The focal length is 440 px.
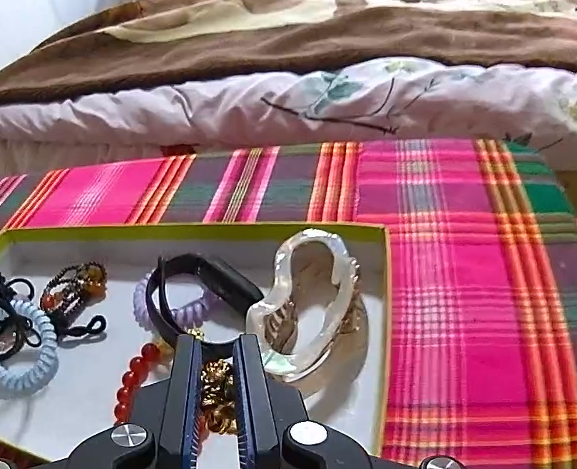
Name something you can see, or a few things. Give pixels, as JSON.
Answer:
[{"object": "blue coil tie", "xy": [23, 352]}, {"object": "gold chain", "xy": [220, 395]}, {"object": "black watch band", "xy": [216, 278]}, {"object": "red bead bracelet", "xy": [138, 374]}]

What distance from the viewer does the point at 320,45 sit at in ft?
2.30

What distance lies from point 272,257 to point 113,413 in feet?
0.40

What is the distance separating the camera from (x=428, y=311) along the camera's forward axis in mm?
226

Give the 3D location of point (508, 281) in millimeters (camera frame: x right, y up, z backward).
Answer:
(128, -26, -230)

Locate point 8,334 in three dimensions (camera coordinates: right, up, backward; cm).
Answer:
(-18.0, -6.6, -23.9)

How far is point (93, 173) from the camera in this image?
1.295ft

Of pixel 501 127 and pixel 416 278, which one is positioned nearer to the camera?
pixel 416 278

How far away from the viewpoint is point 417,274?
24.6 cm

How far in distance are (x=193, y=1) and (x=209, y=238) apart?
3.399 ft

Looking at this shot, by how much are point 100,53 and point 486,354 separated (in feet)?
2.97

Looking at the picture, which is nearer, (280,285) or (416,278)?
(280,285)

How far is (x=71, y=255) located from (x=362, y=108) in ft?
1.38

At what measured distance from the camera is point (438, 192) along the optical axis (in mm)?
298

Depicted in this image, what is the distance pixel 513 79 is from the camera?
0.54 metres

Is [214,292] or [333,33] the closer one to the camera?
[214,292]

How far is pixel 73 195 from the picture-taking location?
0.37 metres

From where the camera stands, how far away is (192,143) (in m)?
0.65
